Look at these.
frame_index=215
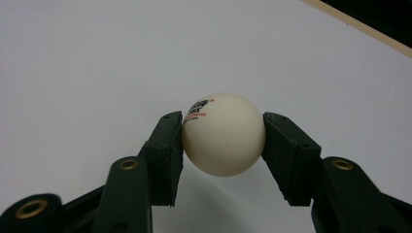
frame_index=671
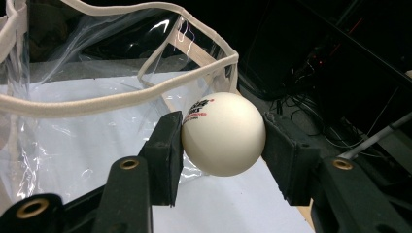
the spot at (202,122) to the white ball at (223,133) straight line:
1 cm
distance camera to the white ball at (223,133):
9 cm
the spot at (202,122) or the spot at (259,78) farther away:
the spot at (259,78)
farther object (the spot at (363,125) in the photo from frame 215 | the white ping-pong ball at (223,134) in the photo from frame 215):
the spot at (363,125) in the photo from frame 215
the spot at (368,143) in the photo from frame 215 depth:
19 cm
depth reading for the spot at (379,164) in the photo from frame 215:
18 cm
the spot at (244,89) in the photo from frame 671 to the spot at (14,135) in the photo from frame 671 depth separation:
136 cm
